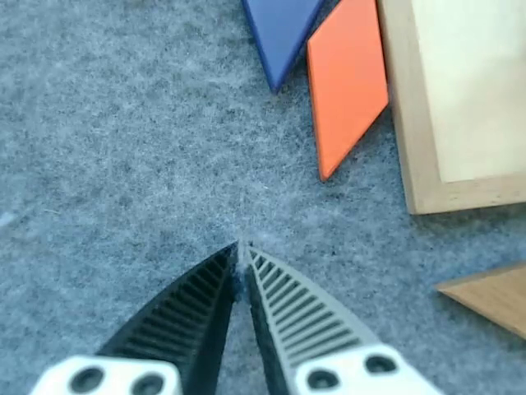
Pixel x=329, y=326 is 44 millimetres above the work surface.
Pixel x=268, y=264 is 20 millimetres above the work surface.
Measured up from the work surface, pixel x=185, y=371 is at 54 millimetres.
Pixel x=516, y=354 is 0 millimetres above the work surface.
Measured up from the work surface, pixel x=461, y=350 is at 0 millimetres.
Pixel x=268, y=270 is 21 millimetres above the work surface.
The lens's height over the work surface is 131 millimetres.
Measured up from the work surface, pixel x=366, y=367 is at 56 millimetres.
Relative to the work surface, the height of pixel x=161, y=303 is 36 millimetres.
